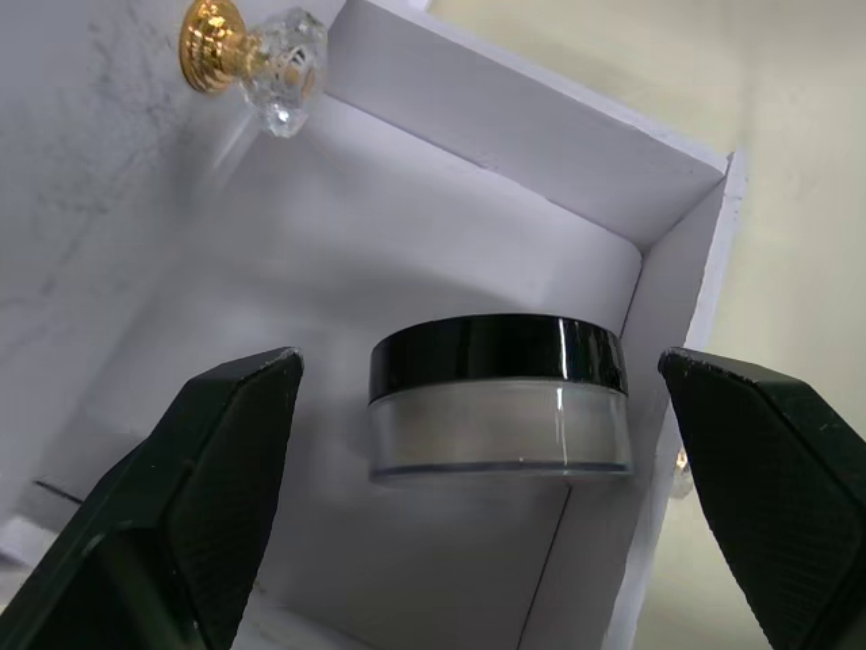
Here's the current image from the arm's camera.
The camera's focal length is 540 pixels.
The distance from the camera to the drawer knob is 76 mm.
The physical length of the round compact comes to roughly 52 mm.
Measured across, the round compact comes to 28 mm.
